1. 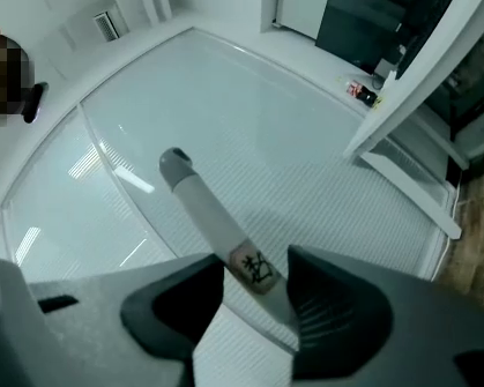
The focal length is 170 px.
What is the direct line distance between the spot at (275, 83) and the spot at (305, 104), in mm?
Around 228 mm.
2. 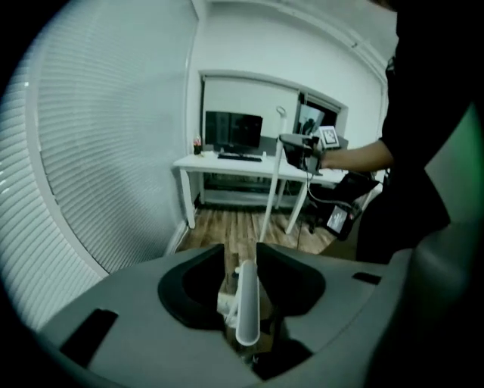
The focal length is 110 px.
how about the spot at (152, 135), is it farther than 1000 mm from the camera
No.
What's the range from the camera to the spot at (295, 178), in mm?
Around 926 mm.
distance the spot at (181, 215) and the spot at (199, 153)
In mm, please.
Around 706 mm.
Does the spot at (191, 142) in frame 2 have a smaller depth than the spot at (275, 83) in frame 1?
No.
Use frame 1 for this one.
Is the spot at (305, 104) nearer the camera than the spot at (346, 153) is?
No.
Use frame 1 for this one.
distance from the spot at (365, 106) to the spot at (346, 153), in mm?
Around 394 mm.
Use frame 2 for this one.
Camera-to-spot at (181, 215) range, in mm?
Around 1174 mm.
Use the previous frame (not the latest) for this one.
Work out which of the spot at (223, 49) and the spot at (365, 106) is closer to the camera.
The spot at (365, 106).
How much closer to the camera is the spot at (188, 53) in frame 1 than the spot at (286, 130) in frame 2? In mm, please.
417 mm.
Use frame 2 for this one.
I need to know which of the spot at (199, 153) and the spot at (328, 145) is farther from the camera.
The spot at (199, 153).
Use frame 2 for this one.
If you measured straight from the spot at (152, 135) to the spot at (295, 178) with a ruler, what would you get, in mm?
Around 1133 mm.
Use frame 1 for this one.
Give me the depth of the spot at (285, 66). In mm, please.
Around 907 mm.
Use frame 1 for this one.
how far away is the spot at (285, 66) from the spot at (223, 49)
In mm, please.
Around 485 mm.
